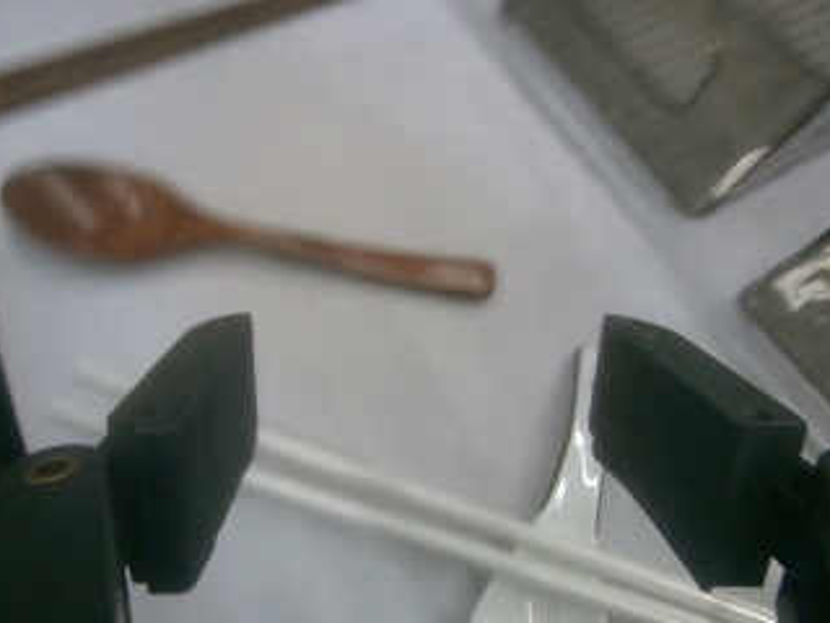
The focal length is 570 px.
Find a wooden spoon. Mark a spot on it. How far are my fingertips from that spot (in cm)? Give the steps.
Where the fingertips would meet: at (417, 345), depth ≈ 11.2 cm
Wooden spoon: at (105, 214), depth ≈ 19.9 cm
Forward = object depth − fingertip depth = 19.9 − 11.2 = 8.7 cm
Right of the fingertips ≈ -10.4 cm
Down from the fingertips ≈ -4.1 cm
Straight-line distance = √(forward² + right² + down²) = √(8.7² + (-10.4)² + (-4.1)²) = 14.2 cm
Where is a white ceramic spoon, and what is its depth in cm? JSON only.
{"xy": [577, 525], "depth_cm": 18.5}
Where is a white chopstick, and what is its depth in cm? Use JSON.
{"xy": [626, 574], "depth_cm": 18.1}
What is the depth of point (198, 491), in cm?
7.1
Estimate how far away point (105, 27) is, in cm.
26.3
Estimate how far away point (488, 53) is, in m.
0.276
